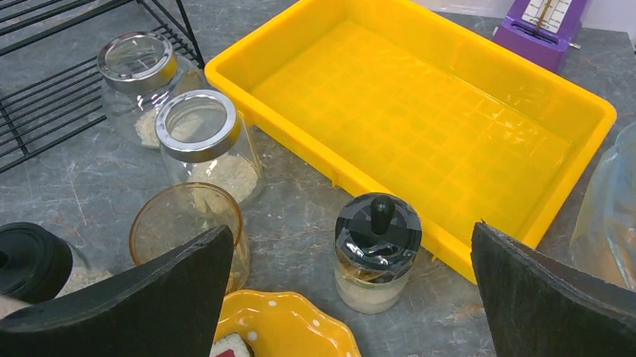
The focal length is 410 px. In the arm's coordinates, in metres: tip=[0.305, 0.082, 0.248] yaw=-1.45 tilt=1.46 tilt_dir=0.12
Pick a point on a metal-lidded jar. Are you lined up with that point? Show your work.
Metal-lidded jar: at (377, 232)
Going straight down, the gripper lands at: (348, 355)
Gap right in the image ~ 0.021 m
Gap up in the image ~ 0.062 m
Image right, in the arm's axes = (cos(yaw), sin(yaw)) = (cos(-1.45), sin(-1.45)) = (0.121, -0.993)
Image up, in the arm's axes = (-sin(yaw), cos(yaw)) = (0.993, 0.121)
Move = gap right * image right + gap up * image up = 0.021 * (0.121, -0.993) + 0.062 * (0.993, 0.121) = (0.064, -0.013) m
Goal = tip + move = (0.305, 0.082) + (0.064, -0.013) = (0.369, 0.069) m
Distance to move = sqrt(0.064**2 + (-0.013)**2) = 0.065 m
Lined up (within 0.02 m)? 0.065 >= 0.02, so no
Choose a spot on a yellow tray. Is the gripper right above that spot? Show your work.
Yellow tray: at (419, 114)
Going straight down, the gripper lands at: (348, 355)
Gap right in the image ~ 0.084 m
Gap up in the image ~ 0.272 m
Image right, in the arm's axes = (cos(yaw), sin(yaw)) = (cos(-1.45), sin(-1.45)) = (0.121, -0.993)
Image up, in the arm's axes = (-sin(yaw), cos(yaw)) = (0.993, 0.121)
Move = gap right * image right + gap up * image up = 0.084 * (0.121, -0.993) + 0.272 * (0.993, 0.121) = (0.280, -0.050) m
Goal = tip + move = (0.305, 0.082) + (0.280, -0.050) = (0.585, 0.032) m
Distance to move = sqrt(0.280**2 + (-0.050)**2) = 0.284 m
Lined up (within 0.02 m)? 0.284 >= 0.02, so no
